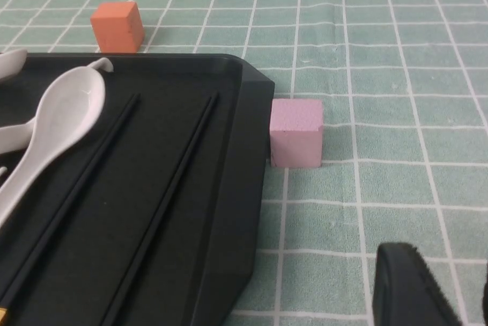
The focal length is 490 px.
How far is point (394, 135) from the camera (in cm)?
34.8
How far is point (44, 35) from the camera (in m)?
0.496
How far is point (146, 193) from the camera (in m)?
0.317
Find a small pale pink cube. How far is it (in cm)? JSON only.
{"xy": [296, 132], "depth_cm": 31.3}
